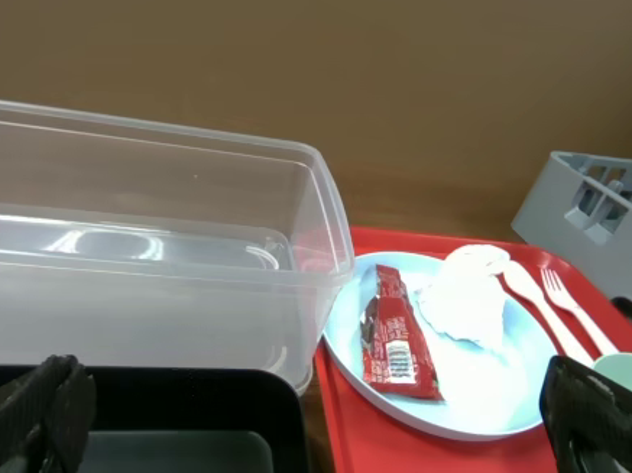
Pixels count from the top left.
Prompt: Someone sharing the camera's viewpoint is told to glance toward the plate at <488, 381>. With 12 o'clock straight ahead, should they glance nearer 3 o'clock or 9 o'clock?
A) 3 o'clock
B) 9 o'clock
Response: A

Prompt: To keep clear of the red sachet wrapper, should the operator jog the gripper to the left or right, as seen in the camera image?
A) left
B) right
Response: A

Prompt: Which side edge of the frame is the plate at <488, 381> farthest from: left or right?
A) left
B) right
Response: A

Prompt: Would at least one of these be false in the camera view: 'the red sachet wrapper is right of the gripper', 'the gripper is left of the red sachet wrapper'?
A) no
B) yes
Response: A

